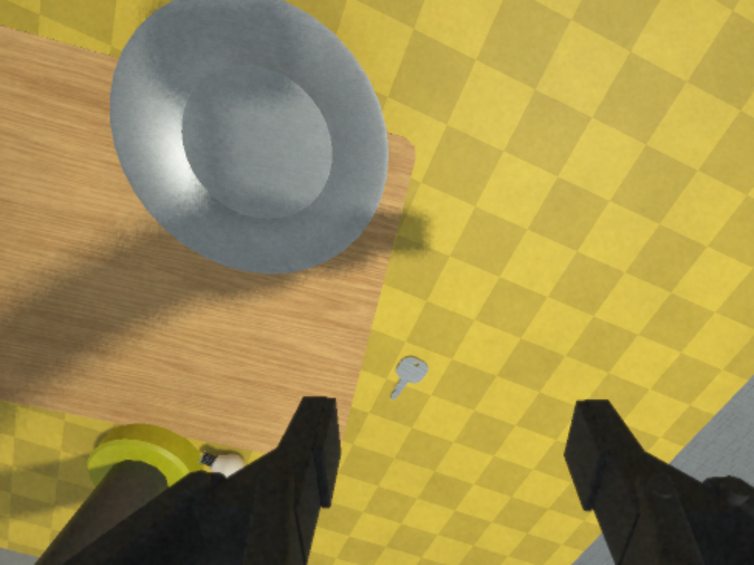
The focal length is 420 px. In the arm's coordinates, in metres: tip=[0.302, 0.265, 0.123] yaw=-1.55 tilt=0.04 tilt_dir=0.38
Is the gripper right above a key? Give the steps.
Key: at (409, 373)
Where the gripper would land: (437, 214)
Gap right in the image ≈ -0.020 m
Gap up in the image ≈ -0.131 m
Image right, in the arm's axes = (cos(yaw), sin(yaw)) = (cos(-1.55), sin(-1.55)) = (0.021, -1.000)
Image up, in the arm's axes = (-sin(yaw), cos(yaw)) = (1.000, 0.021)
Move = gap right * image right + gap up * image up = -0.020 * (0.021, -1.000) + (-0.131) * (1.000, 0.021) = (-0.131, 0.017) m
Target = tip + move = (0.302, 0.265) + (-0.131, 0.017) = (0.171, 0.282) m
Distance to move = sqrt((-0.131)^2 + 0.017^2) = 0.132 m
Lined up (within 0.02 m)? 0.132 >= 0.02, so no
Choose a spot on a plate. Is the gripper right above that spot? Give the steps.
Plate: at (248, 130)
Where the gripper would land: (437, 214)
Gap right in the image ≈ -0.118 m
Gap up in the image ≈ 0.054 m
Image right, in the arm's axes = (cos(yaw), sin(yaw)) = (cos(-1.55), sin(-1.55)) = (0.021, -1.000)
Image up, in the arm's axes = (-sin(yaw), cos(yaw)) = (1.000, 0.021)
Move = gap right * image right + gap up * image up = -0.118 * (0.021, -1.000) + 0.054 * (1.000, 0.021) = (0.052, 0.119) m
Target = tip + move = (0.302, 0.265) + (0.052, 0.119) = (0.354, 0.384) m
Distance to move = sqrt(0.052^2 + 0.119^2) = 0.130 m
Lined up (within 0.02 m)? 0.130 >= 0.02, so no
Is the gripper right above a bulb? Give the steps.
Bulb: at (222, 463)
Where the gripper would land: (437, 214)
Gap right in the image ≈ -0.180 m
Gap up in the image ≈ -0.219 m
Image right, in the arm's axes = (cos(yaw), sin(yaw)) = (cos(-1.55), sin(-1.55)) = (0.021, -1.000)
Image up, in the arm's axes = (-sin(yaw), cos(yaw)) = (1.000, 0.021)
Move = gap right * image right + gap up * image up = -0.180 * (0.021, -1.000) + (-0.219) * (1.000, 0.021) = (-0.223, 0.175) m
Target = tip + move = (0.302, 0.265) + (-0.223, 0.175) = (0.079, 0.440) m
Distance to move = sqrt((-0.223)^2 + 0.175^2) = 0.283 m
Lined up (within 0.02 m)? 0.283 >= 0.02, so no
